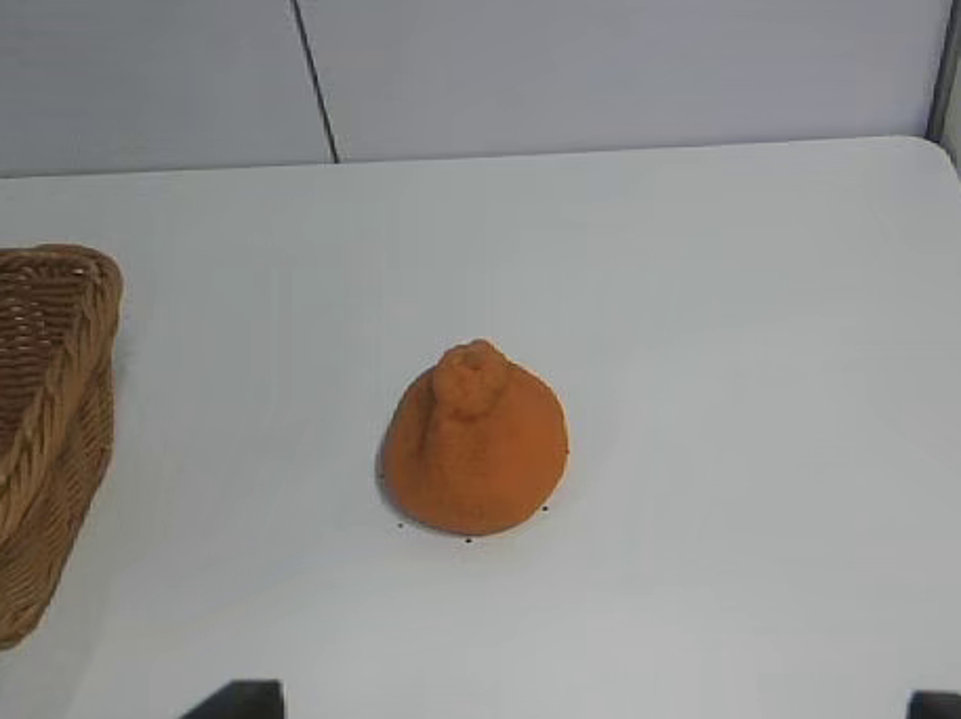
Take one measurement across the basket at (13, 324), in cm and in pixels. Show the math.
Real span ≈ 17.3 cm
Opposite edges: (17, 251), (17, 640)
Apparent span = 640 − 251 = 389 px
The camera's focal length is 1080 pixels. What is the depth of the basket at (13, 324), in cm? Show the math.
Depth = focal length × real span ÷ apparent span = 1080 × 17.3 ÷ 389 = 48.0 cm
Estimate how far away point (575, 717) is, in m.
0.407
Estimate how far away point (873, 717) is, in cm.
40.2
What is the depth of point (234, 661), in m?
0.432
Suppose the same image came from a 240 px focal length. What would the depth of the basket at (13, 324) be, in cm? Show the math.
Depth = focal length × real span ÷ apparent span = 240 × 17.3 ÷ 389 = 10.7 cm
